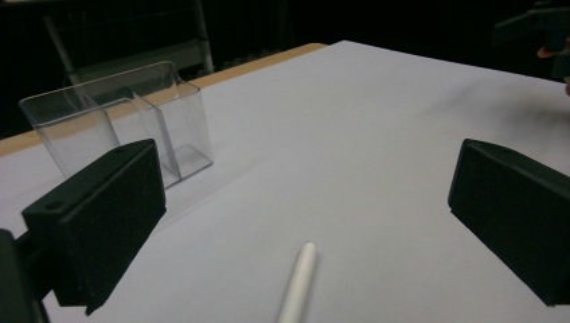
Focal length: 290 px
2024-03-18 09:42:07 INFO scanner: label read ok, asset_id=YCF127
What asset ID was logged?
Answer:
The logged asset ID is YCF127.
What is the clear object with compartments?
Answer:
It is a transparent plastic holder with dividers.
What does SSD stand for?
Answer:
Solid-state drive
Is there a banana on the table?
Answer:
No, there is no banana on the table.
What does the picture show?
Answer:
A robot gripper's two dark jaws are over a white-covered table with a clear divided holder and a thin white stick-like object.
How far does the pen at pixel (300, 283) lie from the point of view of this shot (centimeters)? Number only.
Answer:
19.8
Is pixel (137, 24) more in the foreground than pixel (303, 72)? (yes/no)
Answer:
No.
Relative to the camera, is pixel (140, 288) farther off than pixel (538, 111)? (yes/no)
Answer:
No.
